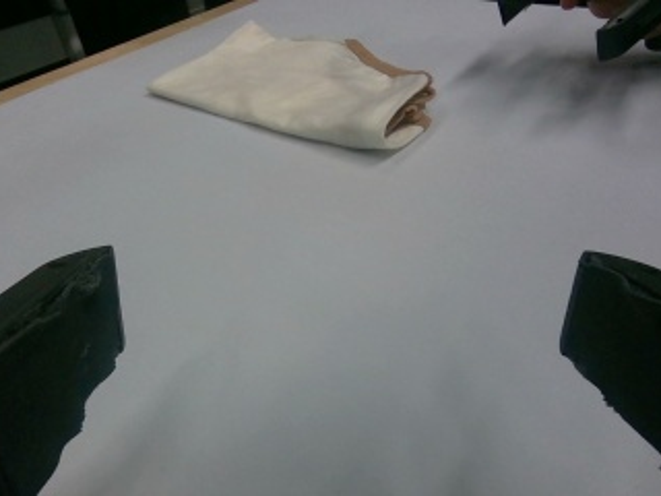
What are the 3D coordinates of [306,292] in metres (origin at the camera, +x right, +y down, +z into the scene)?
(-0.011, 0.020, 0.200)

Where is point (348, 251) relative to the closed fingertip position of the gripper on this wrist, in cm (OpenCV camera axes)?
(0.6, -0.5, 10.7)

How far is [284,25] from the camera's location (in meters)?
0.51

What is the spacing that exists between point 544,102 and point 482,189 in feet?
0.43

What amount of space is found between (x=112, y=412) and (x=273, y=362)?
0.06 metres

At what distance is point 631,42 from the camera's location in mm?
274

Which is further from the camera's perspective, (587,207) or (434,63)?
(434,63)

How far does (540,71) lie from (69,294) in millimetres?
413

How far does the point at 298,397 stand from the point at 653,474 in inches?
4.40

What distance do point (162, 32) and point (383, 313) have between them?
0.56 metres

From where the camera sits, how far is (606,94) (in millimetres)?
348

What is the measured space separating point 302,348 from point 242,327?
0.091 feet

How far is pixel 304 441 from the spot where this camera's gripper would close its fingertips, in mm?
69

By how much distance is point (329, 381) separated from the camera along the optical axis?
0.17 metres

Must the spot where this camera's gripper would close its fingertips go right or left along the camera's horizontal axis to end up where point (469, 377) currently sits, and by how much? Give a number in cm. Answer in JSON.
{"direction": "right", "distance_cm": 4.8}

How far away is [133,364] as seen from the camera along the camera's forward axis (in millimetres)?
172

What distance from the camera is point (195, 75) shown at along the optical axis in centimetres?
38.3

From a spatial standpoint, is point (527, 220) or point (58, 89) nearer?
point (527, 220)

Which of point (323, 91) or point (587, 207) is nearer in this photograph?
point (587, 207)

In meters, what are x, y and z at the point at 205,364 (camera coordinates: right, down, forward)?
(-0.049, 0.046, 0.172)

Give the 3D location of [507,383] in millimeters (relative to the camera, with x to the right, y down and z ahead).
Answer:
(63, 49, 165)

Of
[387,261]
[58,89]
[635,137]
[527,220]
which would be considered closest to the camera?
[387,261]

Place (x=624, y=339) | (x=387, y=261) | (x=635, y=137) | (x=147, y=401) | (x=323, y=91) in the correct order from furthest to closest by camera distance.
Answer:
1. (x=323, y=91)
2. (x=635, y=137)
3. (x=387, y=261)
4. (x=147, y=401)
5. (x=624, y=339)

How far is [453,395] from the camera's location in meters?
0.16

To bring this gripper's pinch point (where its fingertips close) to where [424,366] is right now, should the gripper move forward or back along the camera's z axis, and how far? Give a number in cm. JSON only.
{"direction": "forward", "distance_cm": 5.8}

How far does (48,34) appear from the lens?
4.882 ft

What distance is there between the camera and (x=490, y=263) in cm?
21.2
